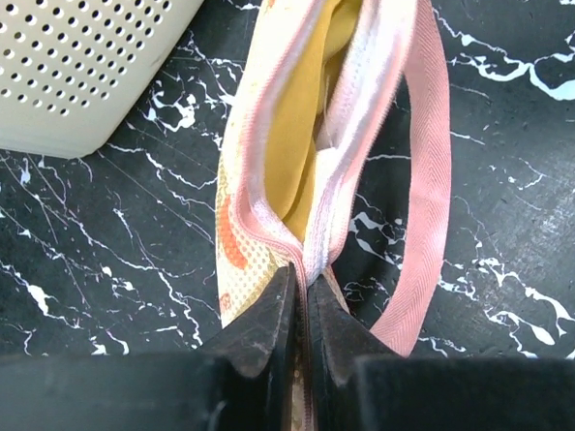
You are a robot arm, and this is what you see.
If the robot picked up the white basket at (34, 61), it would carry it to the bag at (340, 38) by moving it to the right in the frame.
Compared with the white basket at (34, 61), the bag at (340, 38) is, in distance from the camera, closer.
